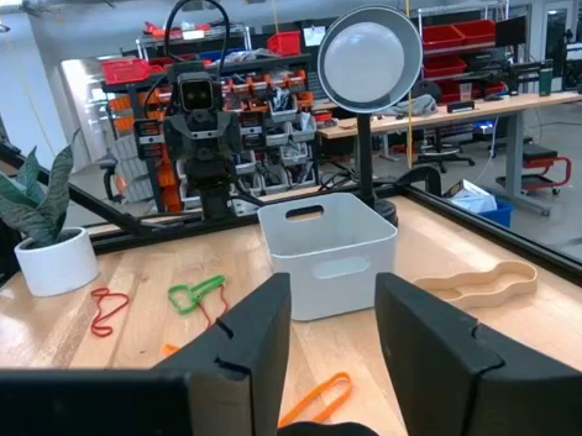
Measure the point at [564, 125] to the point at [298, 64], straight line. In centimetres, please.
Close to 454 centimetres.

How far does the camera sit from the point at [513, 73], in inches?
117 inches.

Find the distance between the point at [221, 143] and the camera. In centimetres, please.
55 centimetres, roughly.

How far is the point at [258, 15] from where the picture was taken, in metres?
Maybe 4.50 metres.

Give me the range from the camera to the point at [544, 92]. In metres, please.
Maybe 2.70 metres.

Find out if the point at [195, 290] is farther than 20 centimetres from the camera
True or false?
True.

